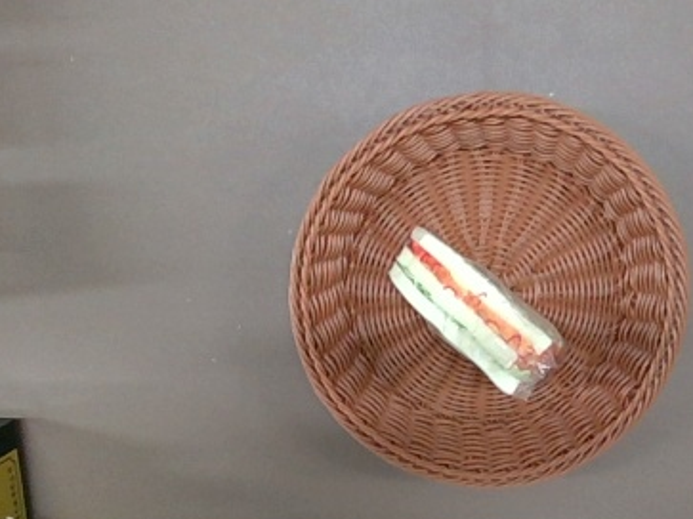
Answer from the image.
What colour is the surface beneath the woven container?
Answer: The surface is grey.
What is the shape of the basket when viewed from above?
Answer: Round.
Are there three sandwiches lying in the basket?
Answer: No, there is only one sandwich in the basket.
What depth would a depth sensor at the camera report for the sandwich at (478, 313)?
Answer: 49.5 centimetres
